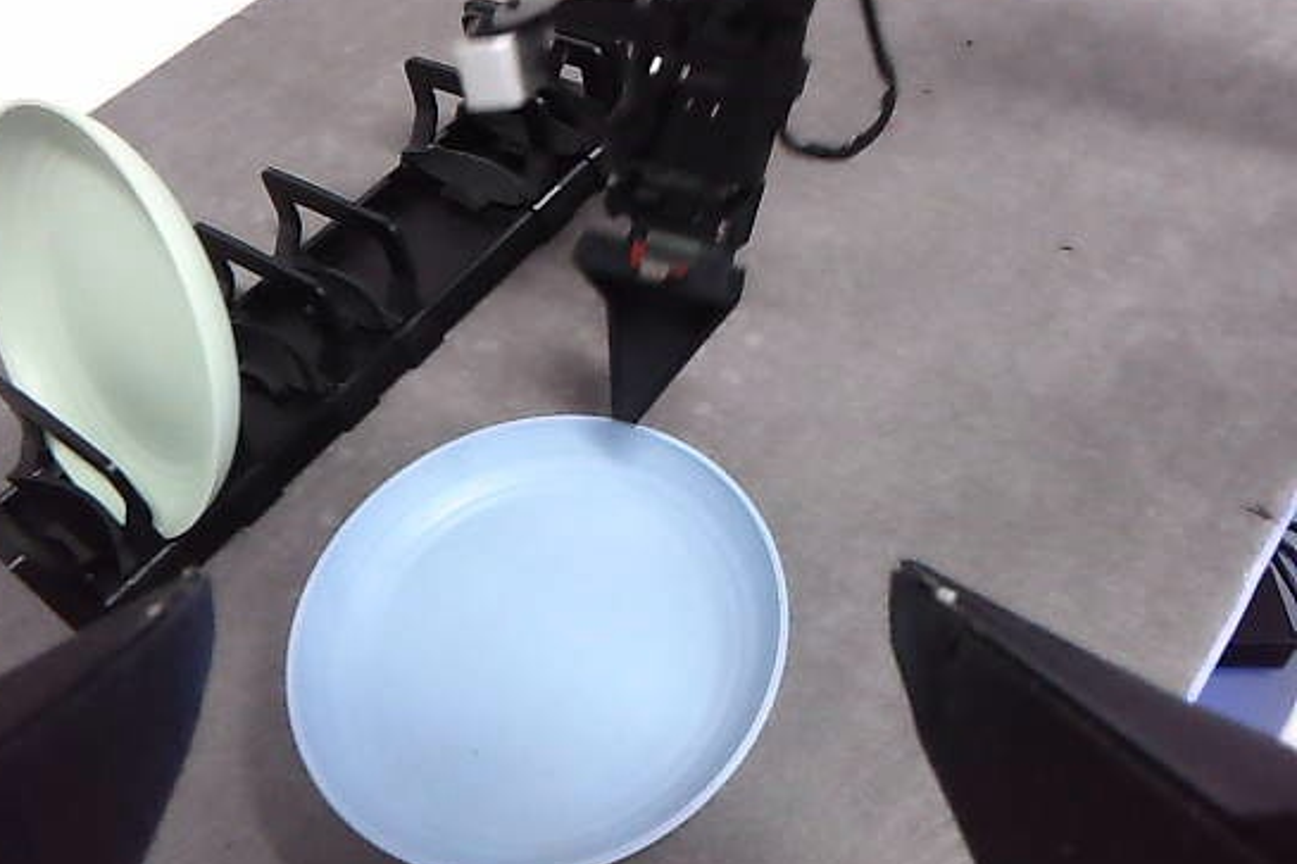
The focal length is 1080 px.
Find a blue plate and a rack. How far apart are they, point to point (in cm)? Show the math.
Blue plate: pixel (539, 646), depth ≈ 43.8 cm
Rack: pixel (348, 305), depth ≈ 55.4 cm
Gap across the image ≈ 17.7 cm
Depth gap = 55.4 - 43.8 = 11.6 cm
Straight-line distance = sqrt(gap across the image^2 + depth gap^2) = sqrt(17.7^2 + 11.6^2) = 21.2 cm
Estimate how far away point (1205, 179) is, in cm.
53.4
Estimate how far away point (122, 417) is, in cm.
51.8
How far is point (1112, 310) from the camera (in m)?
0.493
